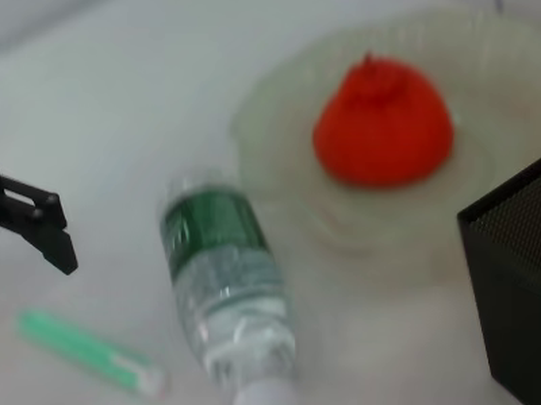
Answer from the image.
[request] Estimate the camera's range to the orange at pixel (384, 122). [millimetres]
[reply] 495 millimetres
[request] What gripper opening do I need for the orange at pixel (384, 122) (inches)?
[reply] 3.1 inches
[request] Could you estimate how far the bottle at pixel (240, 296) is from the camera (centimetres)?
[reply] 41.2 centimetres
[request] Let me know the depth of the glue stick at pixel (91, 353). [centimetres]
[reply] 47.4 centimetres
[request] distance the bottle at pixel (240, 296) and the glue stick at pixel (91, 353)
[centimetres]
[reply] 11.2 centimetres
